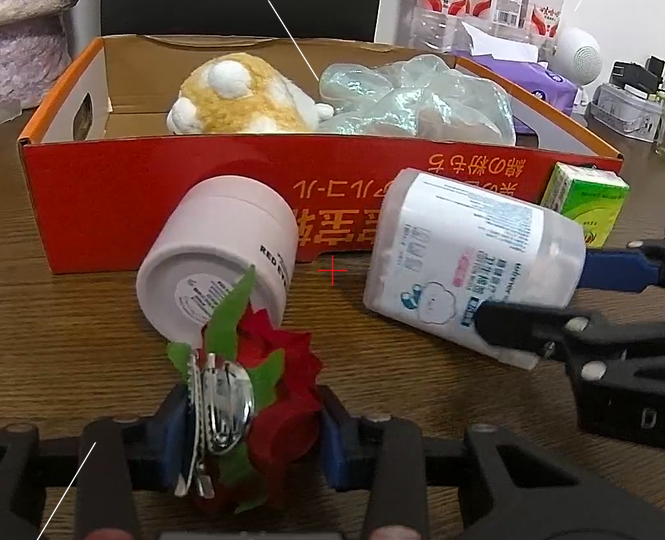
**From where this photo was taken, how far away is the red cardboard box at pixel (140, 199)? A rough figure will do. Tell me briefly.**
I'd say 20cm.

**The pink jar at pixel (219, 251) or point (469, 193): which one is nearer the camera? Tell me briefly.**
Going with the pink jar at pixel (219, 251).

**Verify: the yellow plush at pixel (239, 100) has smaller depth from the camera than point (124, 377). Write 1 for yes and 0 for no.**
0

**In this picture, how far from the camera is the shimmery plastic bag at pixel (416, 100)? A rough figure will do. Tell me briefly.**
It's 29cm away.

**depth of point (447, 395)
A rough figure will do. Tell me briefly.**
Looks like 19cm.

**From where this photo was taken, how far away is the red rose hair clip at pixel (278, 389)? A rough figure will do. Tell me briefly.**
13cm.

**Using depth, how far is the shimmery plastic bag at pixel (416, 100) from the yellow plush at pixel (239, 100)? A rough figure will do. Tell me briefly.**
I get 11cm.

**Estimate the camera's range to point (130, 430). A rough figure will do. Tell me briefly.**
9cm or so.

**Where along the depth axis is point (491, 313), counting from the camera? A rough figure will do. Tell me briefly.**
18cm from the camera.

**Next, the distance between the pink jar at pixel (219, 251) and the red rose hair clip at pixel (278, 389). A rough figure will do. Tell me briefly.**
Around 5cm.

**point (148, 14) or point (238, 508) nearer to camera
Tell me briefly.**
Point (238, 508) is in front.

